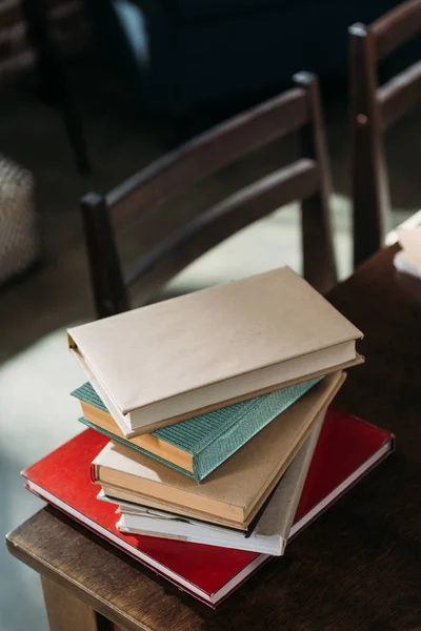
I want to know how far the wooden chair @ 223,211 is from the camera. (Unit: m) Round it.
The depth is 1.72 m.
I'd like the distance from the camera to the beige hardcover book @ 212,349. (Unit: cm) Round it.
120 cm or so.
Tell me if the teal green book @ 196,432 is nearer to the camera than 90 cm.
no
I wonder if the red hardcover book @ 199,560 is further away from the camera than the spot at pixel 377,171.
no
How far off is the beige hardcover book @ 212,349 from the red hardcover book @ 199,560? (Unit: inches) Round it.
About 7 in, straight-line.
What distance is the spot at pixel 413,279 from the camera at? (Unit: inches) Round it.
62 in, roughly.
